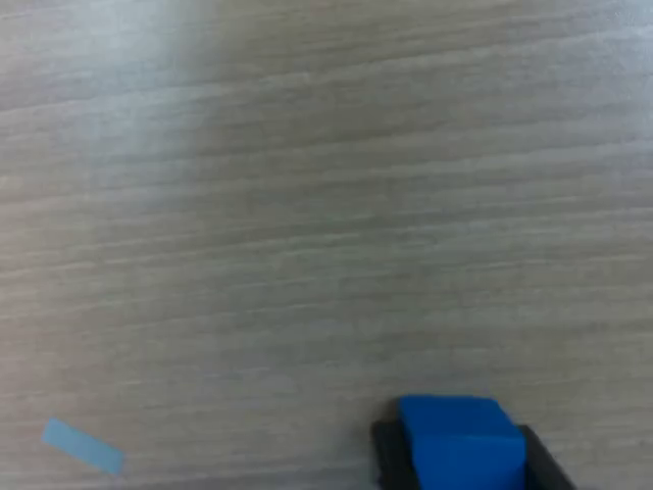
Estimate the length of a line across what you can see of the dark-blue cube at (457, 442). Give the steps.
True size ≈ 2.5 cm
Endpoints: (408, 442), (524, 442)
Apparent size = 524 - 408 = 116 px
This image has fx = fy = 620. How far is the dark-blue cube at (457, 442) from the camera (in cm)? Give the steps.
Distance from the camera = focal length · true size / apparent size = 620 · 2.5 / 116 = 13.4 cm
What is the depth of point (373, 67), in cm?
15.8
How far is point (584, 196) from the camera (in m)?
0.158
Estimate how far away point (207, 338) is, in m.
0.169
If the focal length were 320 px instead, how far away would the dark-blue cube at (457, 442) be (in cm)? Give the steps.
Distance from the camera = focal length · true size / apparent size = 320 · 2.5 / 116 = 6.9 cm
